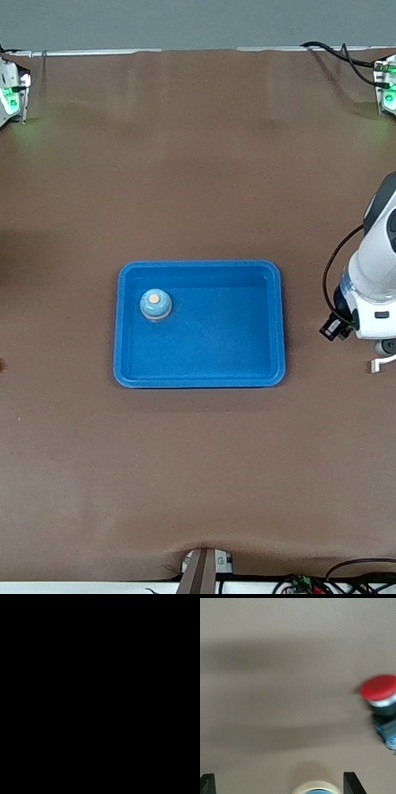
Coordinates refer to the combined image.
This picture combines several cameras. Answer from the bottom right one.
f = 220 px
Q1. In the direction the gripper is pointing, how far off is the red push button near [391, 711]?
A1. 5.0 centimeters

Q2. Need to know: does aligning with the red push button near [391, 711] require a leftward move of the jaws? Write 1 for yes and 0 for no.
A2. 0

